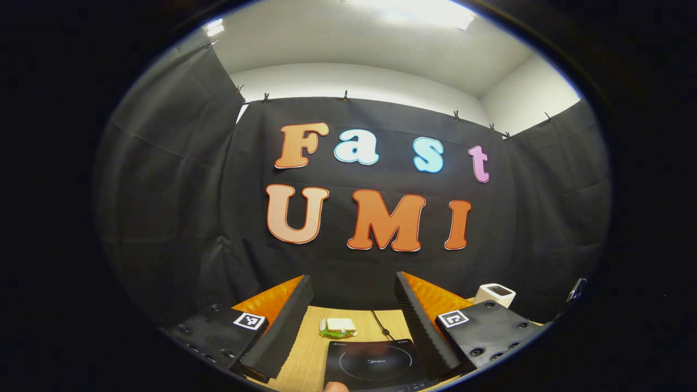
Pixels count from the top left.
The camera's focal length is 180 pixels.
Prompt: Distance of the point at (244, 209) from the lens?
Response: 31 inches

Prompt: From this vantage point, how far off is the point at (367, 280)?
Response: 29 inches

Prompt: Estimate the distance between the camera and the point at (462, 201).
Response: 31 inches

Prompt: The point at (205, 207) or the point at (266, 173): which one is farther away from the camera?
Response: The point at (266, 173)

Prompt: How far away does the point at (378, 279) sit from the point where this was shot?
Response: 29 inches

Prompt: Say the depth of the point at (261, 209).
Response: 32 inches

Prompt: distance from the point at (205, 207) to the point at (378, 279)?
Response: 37 inches

